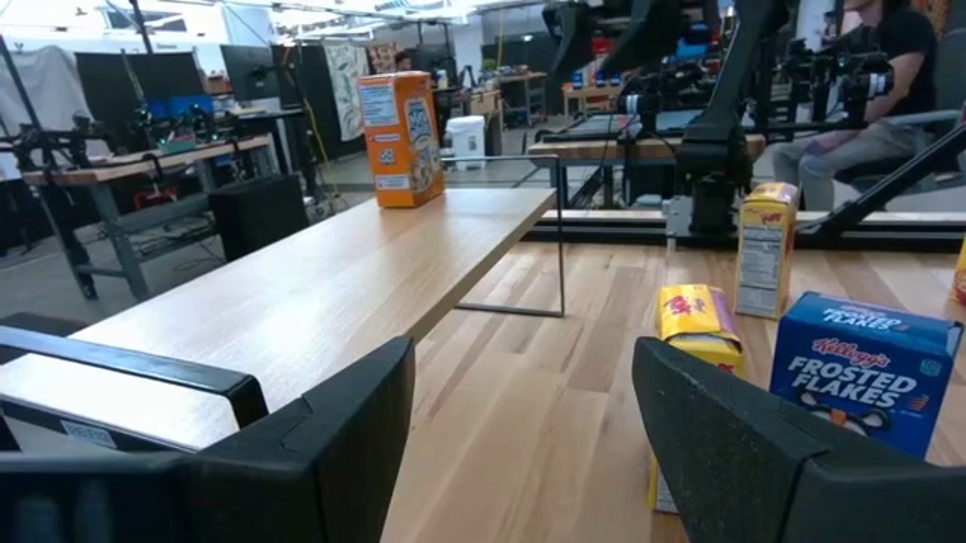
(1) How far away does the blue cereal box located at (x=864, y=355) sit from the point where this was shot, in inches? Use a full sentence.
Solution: The blue cereal box located at (x=864, y=355) lies at roughly 9.7 inches from the camera.
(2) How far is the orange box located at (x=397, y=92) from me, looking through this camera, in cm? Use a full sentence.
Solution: From the viewpoint of this photo, the orange box located at (x=397, y=92) is 43.7 centimeters away.
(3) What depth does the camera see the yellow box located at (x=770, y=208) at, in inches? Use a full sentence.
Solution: The yellow box located at (x=770, y=208) sits 18.3 inches from the camera.
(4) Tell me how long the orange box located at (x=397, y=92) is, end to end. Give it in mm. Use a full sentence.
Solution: Taking its longest dimension, the orange box located at (x=397, y=92) measures about 118 millimeters.
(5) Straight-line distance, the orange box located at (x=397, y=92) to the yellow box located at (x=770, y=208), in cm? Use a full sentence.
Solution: The distance separating the orange box located at (x=397, y=92) and the yellow box located at (x=770, y=208) is roughly 36.6 centimeters.
